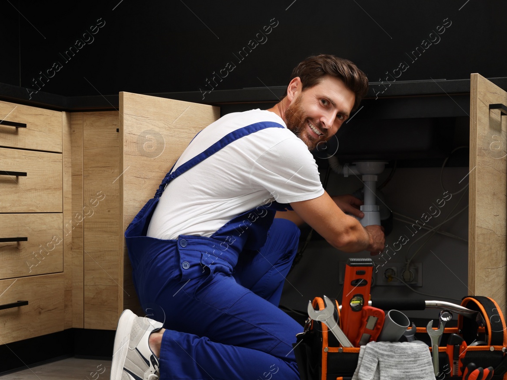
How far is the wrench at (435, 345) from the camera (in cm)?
110.0
